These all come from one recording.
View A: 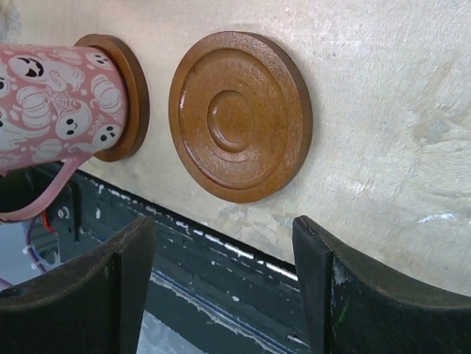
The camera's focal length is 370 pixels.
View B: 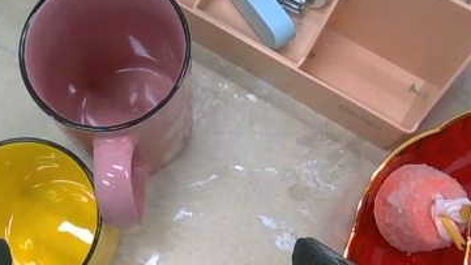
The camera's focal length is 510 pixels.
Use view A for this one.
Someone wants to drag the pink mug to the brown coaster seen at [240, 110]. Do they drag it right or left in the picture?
Right
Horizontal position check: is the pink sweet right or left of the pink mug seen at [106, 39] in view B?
Right
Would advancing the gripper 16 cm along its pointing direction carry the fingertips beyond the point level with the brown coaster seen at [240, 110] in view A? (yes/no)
Yes
